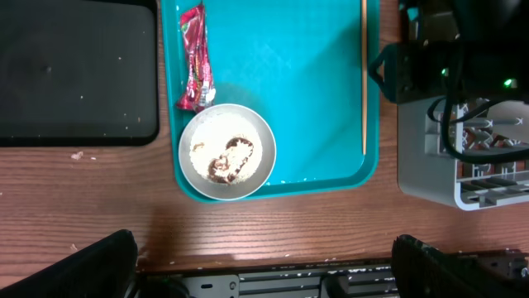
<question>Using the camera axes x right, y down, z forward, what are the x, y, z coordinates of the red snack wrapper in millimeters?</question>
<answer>(-83, -62, 328)</answer>
